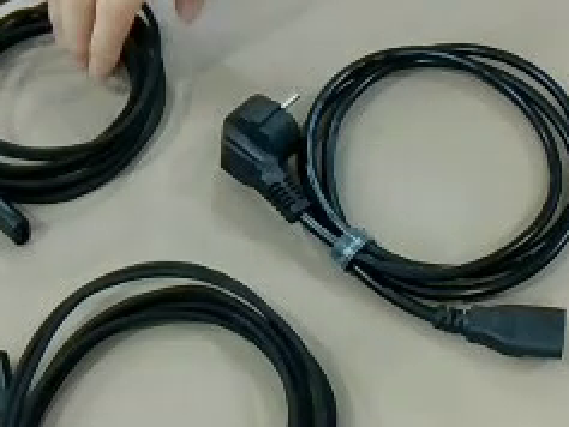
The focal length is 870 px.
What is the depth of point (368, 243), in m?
0.408
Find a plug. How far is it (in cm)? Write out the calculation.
Pixel: (262, 135)
Edge pixels: (255, 94), (266, 199)
Apparent size = sqrt((266 - 255)^2 + (199 - 94)^2) = 106 px
Actual size: about 5.4 cm
Distance from the camera = focal length * actual size / apparent size = 870 * 5.4 / 106 = 44.3 cm
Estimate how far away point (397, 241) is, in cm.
42.6
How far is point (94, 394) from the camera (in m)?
0.397
